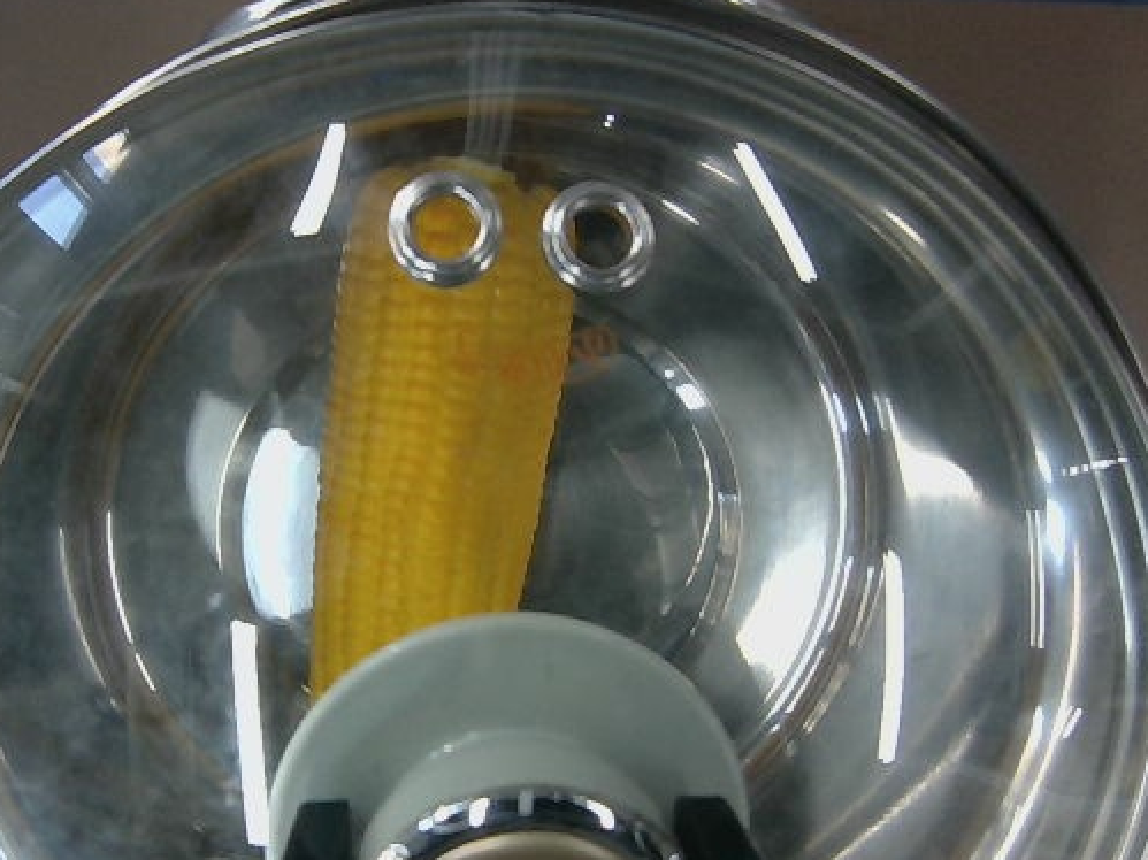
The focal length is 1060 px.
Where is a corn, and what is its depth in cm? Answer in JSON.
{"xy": [449, 373], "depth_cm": 21.3}
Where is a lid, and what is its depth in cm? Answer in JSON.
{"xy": [764, 396], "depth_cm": 26.1}
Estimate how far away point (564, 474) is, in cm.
28.1
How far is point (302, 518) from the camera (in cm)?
27.3
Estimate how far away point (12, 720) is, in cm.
21.1
